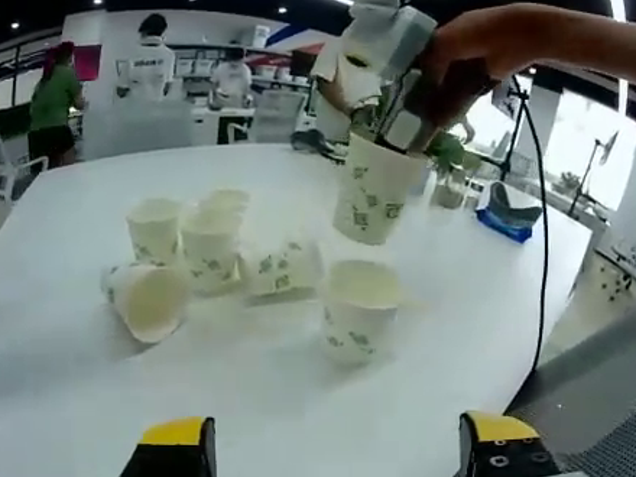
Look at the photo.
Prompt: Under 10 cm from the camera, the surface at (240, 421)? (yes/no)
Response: No

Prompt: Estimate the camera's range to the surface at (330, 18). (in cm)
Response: Around 453.3 cm

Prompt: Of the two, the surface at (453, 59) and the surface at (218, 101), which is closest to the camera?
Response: The surface at (453, 59)

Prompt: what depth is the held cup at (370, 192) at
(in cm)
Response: Around 25.0 cm

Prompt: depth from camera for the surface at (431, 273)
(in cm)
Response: Around 46.1 cm

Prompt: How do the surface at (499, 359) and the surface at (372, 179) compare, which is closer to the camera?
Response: The surface at (372, 179)

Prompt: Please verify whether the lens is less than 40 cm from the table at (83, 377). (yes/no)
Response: Yes

